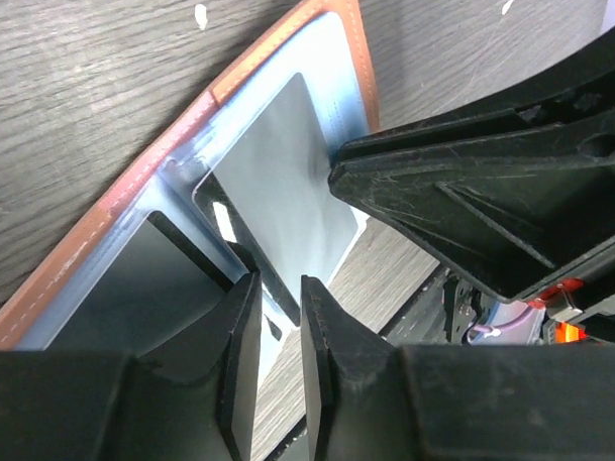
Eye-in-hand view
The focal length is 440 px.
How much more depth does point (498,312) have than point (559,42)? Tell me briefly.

Taking point (559,42) as the reference, point (498,312) is farther away by 69 millimeters.

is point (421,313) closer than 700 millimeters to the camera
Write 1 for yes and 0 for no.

1

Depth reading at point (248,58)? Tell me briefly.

Seen from the camera, point (248,58) lies at a depth of 123 millimeters.

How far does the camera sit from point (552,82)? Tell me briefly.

Along the camera's viewing axis, point (552,82) is 147 millimeters out.

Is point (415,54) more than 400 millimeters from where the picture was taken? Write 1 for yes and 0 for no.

0

